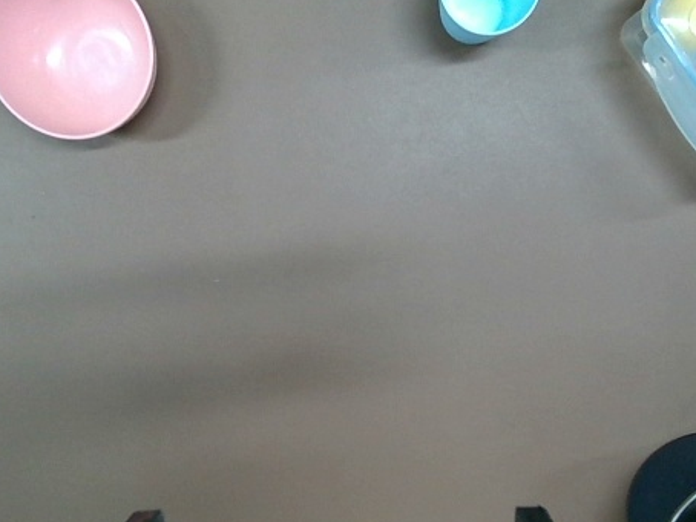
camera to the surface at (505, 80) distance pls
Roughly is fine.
Its depth is about 530mm.
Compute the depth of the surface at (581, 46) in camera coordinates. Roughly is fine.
Roughly 523mm from the viewpoint.
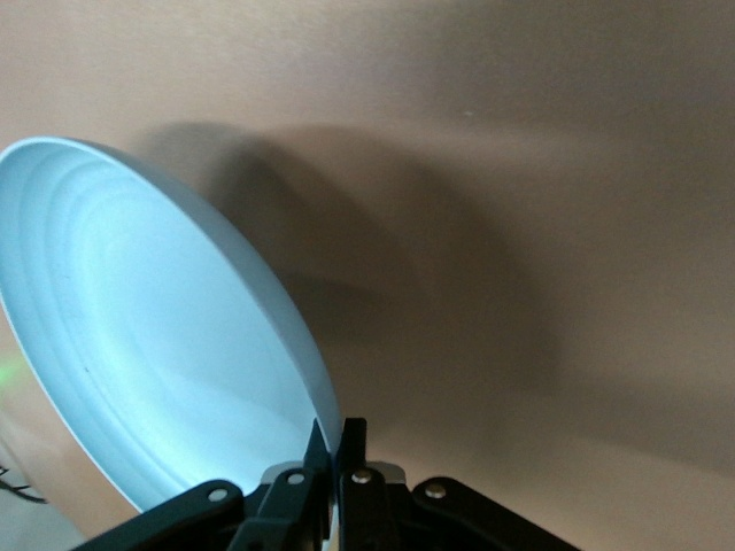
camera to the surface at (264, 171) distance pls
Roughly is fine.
Its depth is about 195mm.
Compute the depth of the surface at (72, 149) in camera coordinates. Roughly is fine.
Roughly 142mm from the viewpoint.
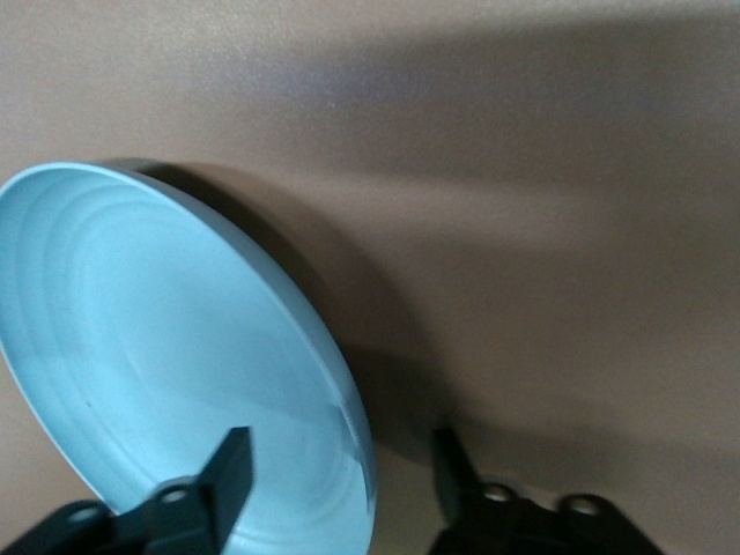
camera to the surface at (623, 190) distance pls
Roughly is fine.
Its depth is about 101mm.
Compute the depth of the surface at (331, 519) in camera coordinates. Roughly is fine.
Roughly 184mm from the viewpoint.
